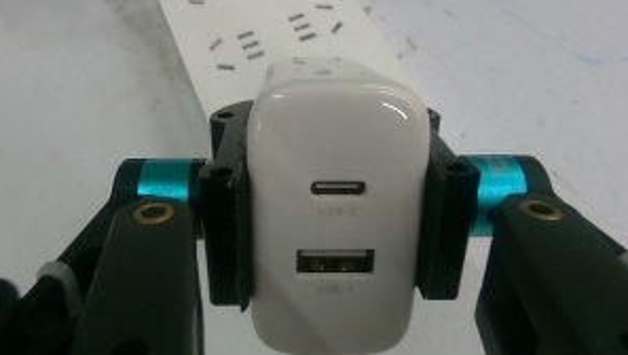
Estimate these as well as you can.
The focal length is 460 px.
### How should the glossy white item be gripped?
Gently but firmly, by its sides

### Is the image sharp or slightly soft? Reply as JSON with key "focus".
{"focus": "slightly soft"}

### Distance, the white USB charger located at (339, 218) to the spot at (394, 17)? A rough figure will do. Spell it out.
seven inches

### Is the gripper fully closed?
No, partly open around an object

